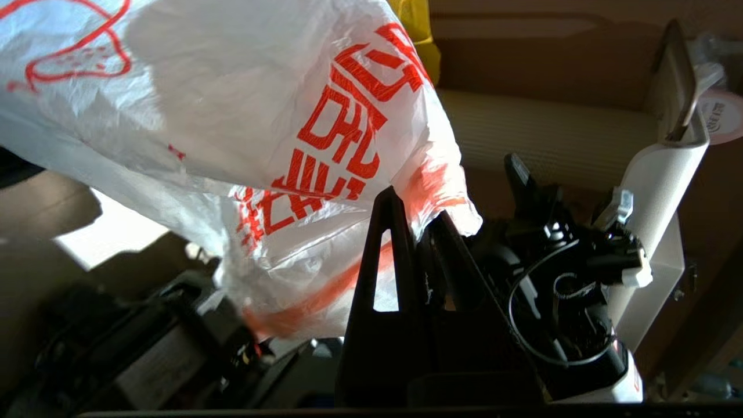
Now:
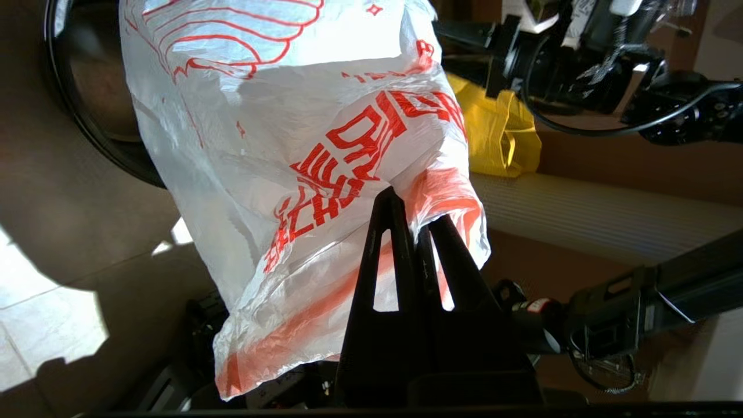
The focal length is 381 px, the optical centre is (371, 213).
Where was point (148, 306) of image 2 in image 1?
out of view
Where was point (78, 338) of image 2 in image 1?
out of view
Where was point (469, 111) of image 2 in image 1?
hidden
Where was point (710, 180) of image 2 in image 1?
[591, 81]
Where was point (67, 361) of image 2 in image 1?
out of view
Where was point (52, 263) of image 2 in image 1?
out of view
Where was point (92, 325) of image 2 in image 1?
out of view
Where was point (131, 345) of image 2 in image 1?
out of view
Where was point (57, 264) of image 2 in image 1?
out of view
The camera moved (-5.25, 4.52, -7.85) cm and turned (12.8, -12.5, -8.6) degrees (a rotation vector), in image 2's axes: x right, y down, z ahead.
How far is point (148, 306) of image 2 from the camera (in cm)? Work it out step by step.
Same point in image 1: out of view, so can't triangulate
Depth by eye ~ 64.0 cm
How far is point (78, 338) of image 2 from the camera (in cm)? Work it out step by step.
Same point in image 1: out of view, so can't triangulate
Depth by eye ~ 57.1 cm
